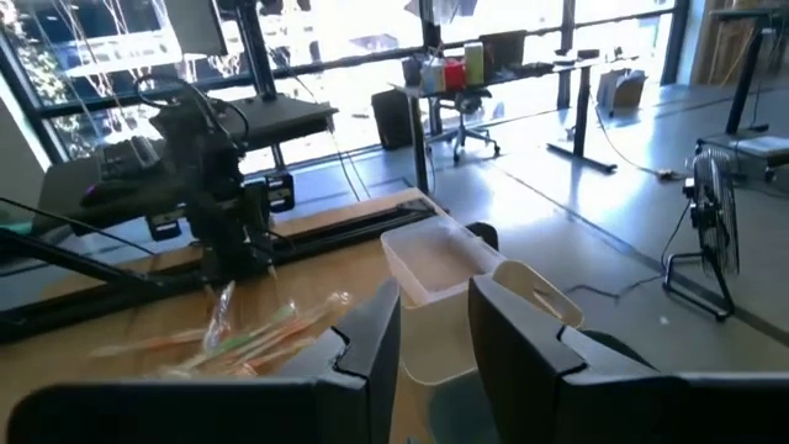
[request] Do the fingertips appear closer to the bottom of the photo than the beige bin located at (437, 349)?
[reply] No.
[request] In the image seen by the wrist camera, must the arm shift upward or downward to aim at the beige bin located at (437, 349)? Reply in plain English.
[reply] Move the hand down.
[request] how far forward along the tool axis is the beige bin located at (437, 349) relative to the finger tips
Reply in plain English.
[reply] Approx. 31.4 cm.
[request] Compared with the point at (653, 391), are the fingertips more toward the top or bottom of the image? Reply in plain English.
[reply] The fingertips are closer to the top edge than the point at (653, 391).
